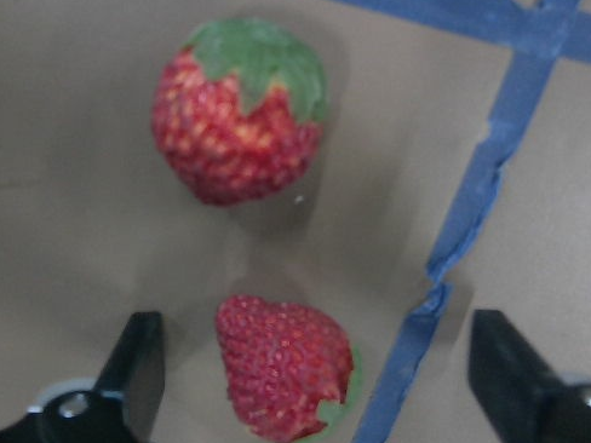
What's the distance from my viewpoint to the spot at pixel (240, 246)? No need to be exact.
approx. 13 centimeters
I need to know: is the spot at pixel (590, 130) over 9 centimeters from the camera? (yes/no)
yes
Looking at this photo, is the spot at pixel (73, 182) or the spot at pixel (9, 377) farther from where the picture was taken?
the spot at pixel (9, 377)
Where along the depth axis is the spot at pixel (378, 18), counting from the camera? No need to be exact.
approx. 11 centimeters
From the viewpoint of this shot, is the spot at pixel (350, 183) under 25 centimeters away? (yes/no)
yes
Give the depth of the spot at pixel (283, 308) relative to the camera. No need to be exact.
approx. 13 centimeters
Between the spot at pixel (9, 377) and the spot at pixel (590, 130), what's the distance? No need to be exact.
approx. 15 centimeters
